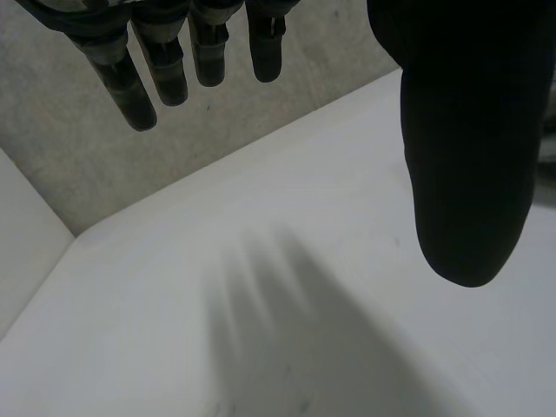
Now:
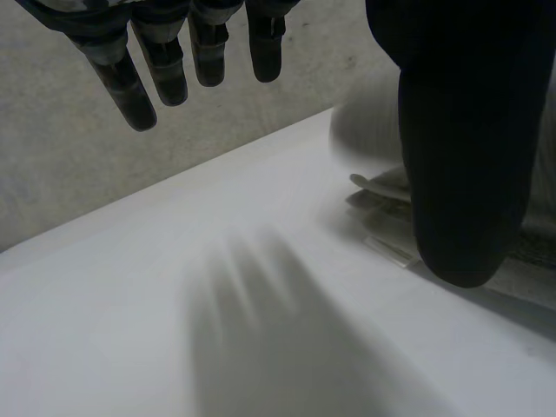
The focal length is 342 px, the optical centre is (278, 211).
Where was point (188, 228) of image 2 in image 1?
[259, 194]
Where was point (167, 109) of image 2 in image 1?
[222, 90]
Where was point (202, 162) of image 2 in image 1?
[257, 139]
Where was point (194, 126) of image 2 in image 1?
[247, 105]
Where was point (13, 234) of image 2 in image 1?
[94, 214]
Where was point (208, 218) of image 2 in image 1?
[276, 184]
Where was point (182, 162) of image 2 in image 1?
[237, 141]
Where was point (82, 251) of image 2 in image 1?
[162, 221]
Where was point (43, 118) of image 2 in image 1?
[115, 106]
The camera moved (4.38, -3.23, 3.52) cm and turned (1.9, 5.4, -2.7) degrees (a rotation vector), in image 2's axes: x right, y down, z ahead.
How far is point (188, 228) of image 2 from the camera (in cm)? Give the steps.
In image 1: (259, 194)
Lens distortion: small
Without the rotation = (259, 194) rotated by (-1.9, -5.4, 2.7) degrees = (227, 204)
Parallax in x = 227 - 188 = 39 px
Pixels from centre = 227 - 278 = -51 px
Depth = (focal length * move right - pixels from centre * move ahead) / parallax = (342 * 4.38 - (-51) * 3.52) / 39 = (1497.96 - (-179.52)) / 39 = 1677.48 / 39 = 43.0 cm
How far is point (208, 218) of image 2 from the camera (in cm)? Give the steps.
In image 1: (276, 184)
Lens distortion: small
Without the rotation = (276, 184) rotated by (-1.9, -5.4, 2.7) degrees = (245, 194)
Parallax in x = 245 - 208 = 37 px
Pixels from centre = 245 - 278 = -33 px
Depth = (focal length * move right - pixels from centre * move ahead) / parallax = (342 * 4.38 - (-33) * 3.52) / 37 = (1497.96 - (-116.16)) / 37 = 1614.12 / 37 = 43.6 cm
